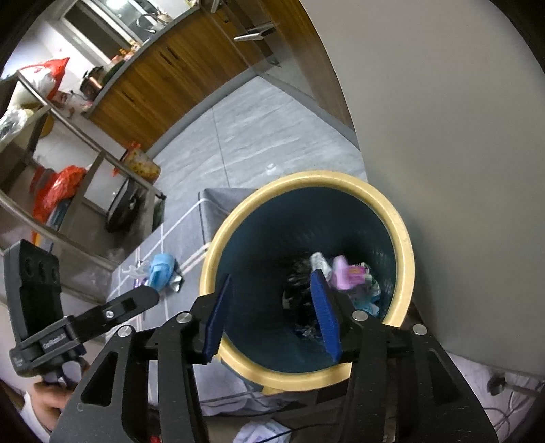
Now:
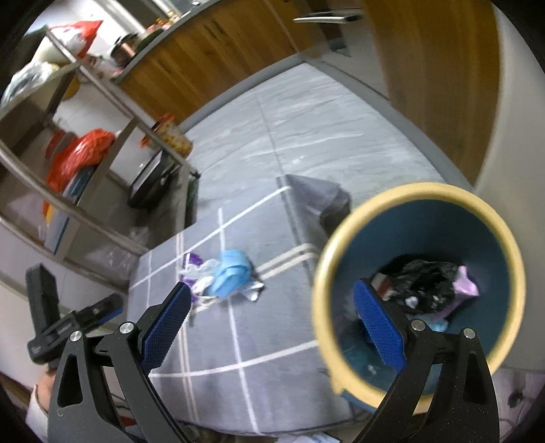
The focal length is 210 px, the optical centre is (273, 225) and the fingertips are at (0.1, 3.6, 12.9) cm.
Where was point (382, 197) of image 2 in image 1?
[255, 194]
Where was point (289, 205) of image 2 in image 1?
[202, 214]
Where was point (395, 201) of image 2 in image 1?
[268, 195]
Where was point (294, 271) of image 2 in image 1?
[200, 264]
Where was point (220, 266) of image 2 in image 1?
[150, 266]
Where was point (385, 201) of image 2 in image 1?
[257, 197]
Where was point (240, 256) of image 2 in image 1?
[165, 257]
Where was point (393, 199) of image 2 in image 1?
[264, 194]
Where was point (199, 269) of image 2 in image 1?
[138, 270]
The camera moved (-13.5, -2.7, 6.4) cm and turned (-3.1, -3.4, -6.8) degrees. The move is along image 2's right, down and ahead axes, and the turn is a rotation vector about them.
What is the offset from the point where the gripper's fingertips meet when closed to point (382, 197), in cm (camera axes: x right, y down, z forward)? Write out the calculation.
Match in image 1: (255, 194)
Lens distortion: too large to triangulate
Depth ~ 23.1 cm
Right of the camera ~ 13.3 cm
Down from the camera ~ -3.4 cm
Offset = (right, down, depth) - fingertips = (13.3, -3.4, 23.1) - (0.1, 3.6, 12.9) = (13.2, -7.0, 10.2) cm
Would closing now pinch that exact spot? no
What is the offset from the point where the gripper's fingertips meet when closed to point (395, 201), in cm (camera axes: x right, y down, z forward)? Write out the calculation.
Match in image 1: (268, 195)
Lens distortion: too large to triangulate
Depth ~ 22.6 cm
Right of the camera ~ 15.0 cm
Down from the camera ~ -2.9 cm
Offset = (right, down, depth) - fingertips = (15.0, -2.9, 22.6) - (0.1, 3.6, 12.9) = (14.9, -6.5, 9.7) cm
Would closing now pinch that exact spot? no
